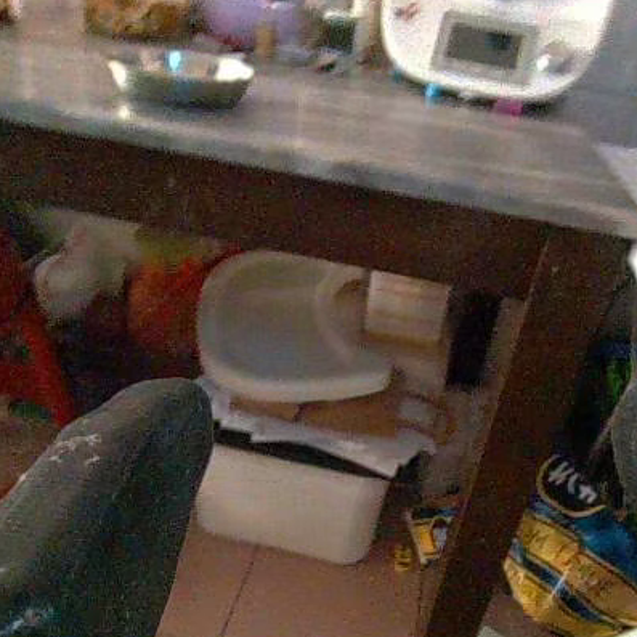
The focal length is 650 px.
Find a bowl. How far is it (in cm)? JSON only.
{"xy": [225, 82], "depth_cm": 54.0}
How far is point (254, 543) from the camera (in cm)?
100.8
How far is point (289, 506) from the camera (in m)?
0.936
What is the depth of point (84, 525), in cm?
6.3
